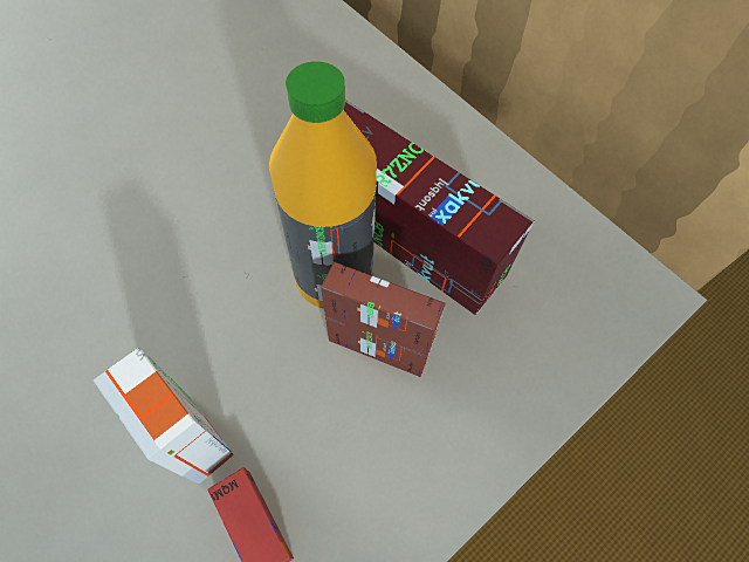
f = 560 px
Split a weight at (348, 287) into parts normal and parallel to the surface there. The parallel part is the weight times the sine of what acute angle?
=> 0 degrees
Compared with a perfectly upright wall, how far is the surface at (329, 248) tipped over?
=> 0 degrees
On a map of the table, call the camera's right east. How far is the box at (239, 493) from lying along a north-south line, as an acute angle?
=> 35 degrees
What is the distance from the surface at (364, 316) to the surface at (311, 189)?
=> 9.7 cm
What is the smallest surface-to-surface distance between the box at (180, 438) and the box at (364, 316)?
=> 10.7 cm
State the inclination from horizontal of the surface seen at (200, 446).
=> 90 degrees
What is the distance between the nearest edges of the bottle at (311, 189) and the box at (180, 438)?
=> 11.6 cm
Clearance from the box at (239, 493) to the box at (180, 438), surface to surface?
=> 1.3 cm
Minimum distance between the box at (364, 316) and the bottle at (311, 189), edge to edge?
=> 0.9 cm
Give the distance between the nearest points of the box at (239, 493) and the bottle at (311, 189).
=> 13.6 cm
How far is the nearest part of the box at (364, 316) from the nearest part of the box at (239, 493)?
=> 11.3 cm
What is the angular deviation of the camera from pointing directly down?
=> 27 degrees
